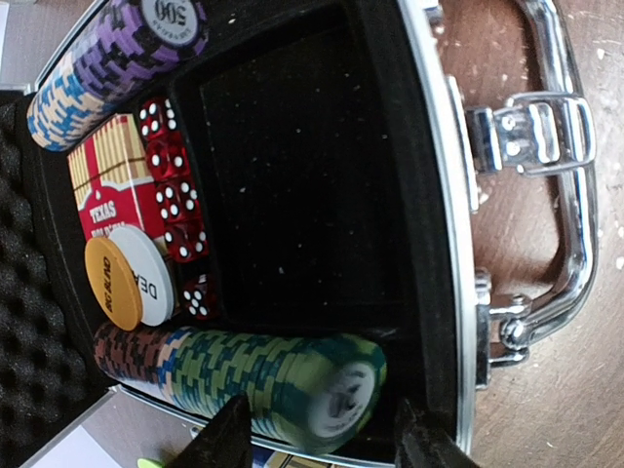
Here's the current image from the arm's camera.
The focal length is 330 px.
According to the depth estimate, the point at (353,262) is 4 inches from the camera.
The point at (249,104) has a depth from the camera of 4 inches.
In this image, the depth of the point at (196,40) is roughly 4 inches.
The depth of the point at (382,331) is 4 inches.
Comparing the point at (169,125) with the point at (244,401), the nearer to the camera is the point at (244,401).
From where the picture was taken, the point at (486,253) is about 4 inches away.
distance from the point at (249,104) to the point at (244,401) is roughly 4 inches
